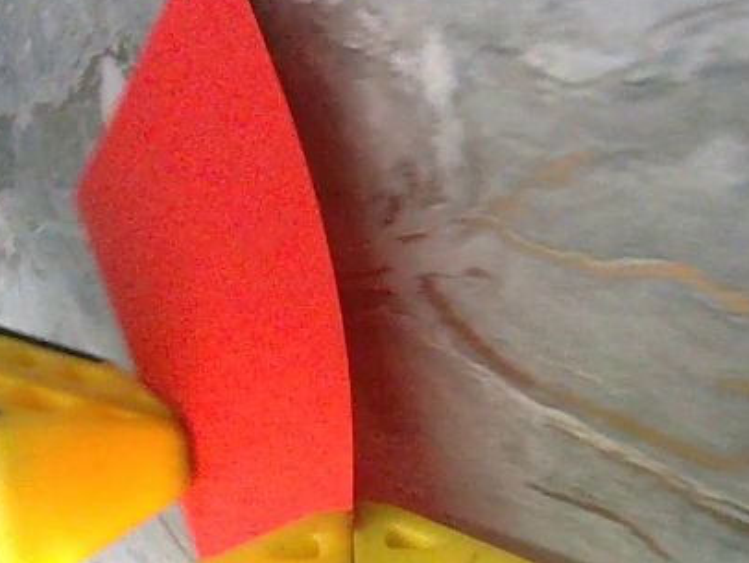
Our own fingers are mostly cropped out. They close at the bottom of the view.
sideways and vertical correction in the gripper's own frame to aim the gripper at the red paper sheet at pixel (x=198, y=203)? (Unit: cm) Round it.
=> The alignment correction needed for the red paper sheet at pixel (x=198, y=203) in gripper coordinates is 3cm to the left and 3cm up.
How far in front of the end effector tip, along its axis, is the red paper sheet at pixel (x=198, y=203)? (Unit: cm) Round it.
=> Depth-wise, along the approach, the red paper sheet at pixel (x=198, y=203) lies in front of the fingers by 5cm.
